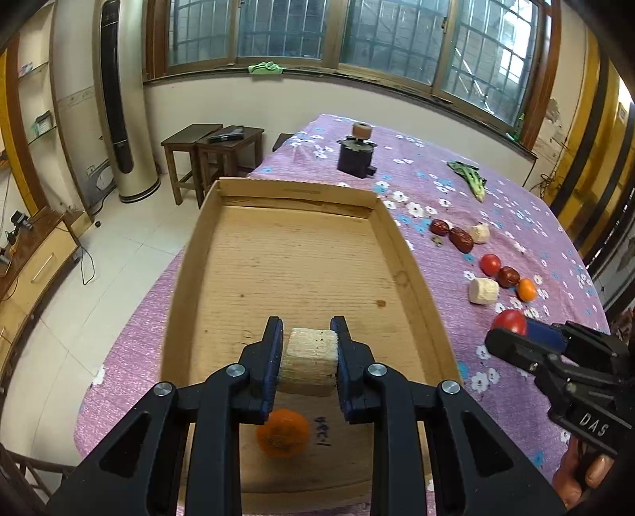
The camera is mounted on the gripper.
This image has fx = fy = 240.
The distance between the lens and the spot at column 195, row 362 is 16 centimetres.
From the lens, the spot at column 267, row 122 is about 133 centimetres away.
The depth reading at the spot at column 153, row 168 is 155 centimetres.
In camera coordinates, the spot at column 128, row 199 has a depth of 147 centimetres.
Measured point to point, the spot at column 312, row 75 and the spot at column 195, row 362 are 143 centimetres apart.
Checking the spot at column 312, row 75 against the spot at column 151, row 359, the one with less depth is the spot at column 151, row 359.
